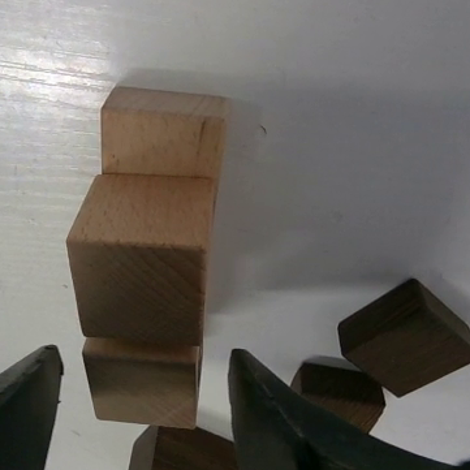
- Suppose the picture is drawn on a screen starting at its bottom row. Which shows up first, the small tan block located at 158,133 or the dark brown notched block located at 404,339?
- the dark brown notched block
- When shrinking the frame from the left edge only, which survives the crop longest, the small tan block located at 158,133 or the dark brown notched block located at 404,339?
- the dark brown notched block
- With x increasing rightward, is the step dx from the small tan block located at 158,133 to the image centre positive?
- yes
